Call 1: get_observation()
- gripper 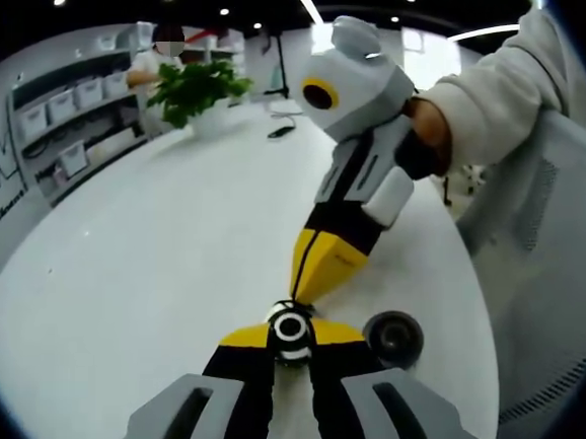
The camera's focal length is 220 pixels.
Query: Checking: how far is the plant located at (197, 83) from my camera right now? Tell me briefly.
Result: 0.512 m, roughly.
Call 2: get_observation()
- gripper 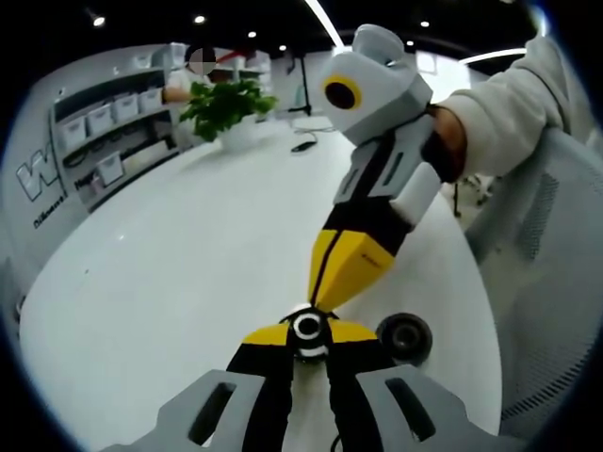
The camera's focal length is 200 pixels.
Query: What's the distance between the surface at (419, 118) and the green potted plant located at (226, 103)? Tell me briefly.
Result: Around 0.643 m.
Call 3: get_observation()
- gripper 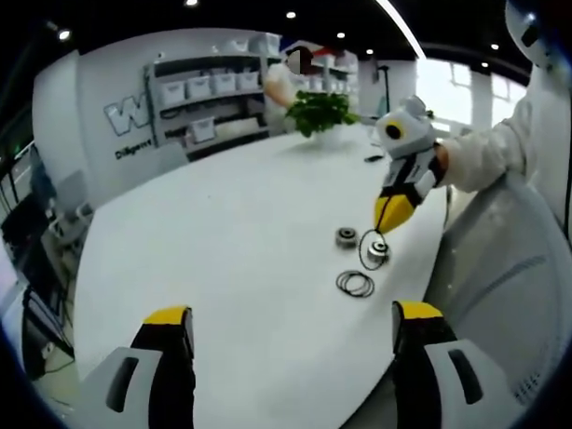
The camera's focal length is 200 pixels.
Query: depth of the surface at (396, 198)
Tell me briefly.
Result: Its depth is about 0.199 m.
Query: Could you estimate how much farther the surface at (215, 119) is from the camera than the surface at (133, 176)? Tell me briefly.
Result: 1.563 m.
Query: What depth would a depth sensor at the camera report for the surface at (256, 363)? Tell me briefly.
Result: The surface at (256, 363) sits about 0.177 m away.
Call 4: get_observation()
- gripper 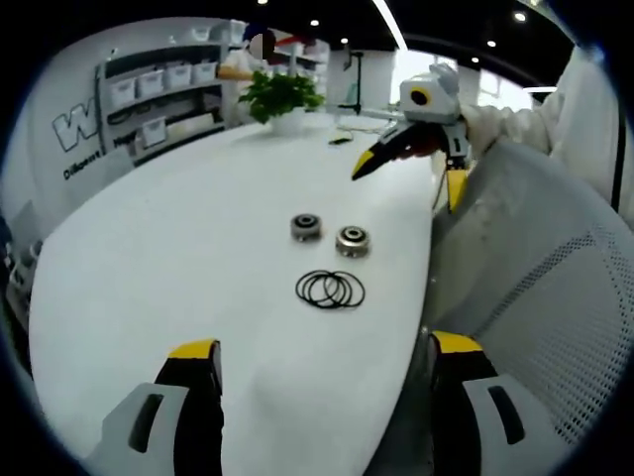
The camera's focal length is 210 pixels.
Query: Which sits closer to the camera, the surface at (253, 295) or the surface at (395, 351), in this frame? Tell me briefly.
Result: The surface at (395, 351) is nearer the lens.
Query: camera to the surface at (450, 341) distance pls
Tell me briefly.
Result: It's 0.086 m away.
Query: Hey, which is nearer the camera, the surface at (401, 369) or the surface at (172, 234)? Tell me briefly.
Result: The surface at (401, 369) is nearer.
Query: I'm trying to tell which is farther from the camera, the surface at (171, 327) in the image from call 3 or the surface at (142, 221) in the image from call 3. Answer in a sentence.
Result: The surface at (142, 221) in the image from call 3 lies farther out.
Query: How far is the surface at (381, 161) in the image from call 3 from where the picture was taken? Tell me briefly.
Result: Depth: 0.727 m.
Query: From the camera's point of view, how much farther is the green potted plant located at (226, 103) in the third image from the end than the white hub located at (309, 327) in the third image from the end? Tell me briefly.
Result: Approximately 0.396 m.
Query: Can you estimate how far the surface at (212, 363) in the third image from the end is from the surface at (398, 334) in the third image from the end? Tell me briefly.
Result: About 0.134 m.
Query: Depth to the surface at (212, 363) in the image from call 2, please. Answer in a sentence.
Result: The camera is 0.115 m from the surface at (212, 363) in the image from call 2.
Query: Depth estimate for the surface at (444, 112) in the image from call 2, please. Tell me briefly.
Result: Close to 0.102 m.
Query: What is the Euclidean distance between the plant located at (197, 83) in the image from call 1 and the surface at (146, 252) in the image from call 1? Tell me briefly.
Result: roughly 0.555 m
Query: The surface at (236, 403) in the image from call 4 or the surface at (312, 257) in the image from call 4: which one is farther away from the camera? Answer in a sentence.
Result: I'd go with the surface at (312, 257) in the image from call 4.
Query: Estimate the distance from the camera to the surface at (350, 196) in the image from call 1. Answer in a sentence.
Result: The surface at (350, 196) in the image from call 1 sits about 0.127 m away.
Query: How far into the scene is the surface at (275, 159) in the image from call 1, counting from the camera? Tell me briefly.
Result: Close to 0.404 m.
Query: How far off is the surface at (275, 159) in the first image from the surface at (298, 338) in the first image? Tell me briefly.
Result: approx 0.347 m
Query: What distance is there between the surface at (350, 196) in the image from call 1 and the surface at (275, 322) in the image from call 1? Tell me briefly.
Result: Estimated: 0.090 m.
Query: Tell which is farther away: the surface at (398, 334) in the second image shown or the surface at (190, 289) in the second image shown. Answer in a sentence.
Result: It would be the surface at (190, 289) in the second image shown.
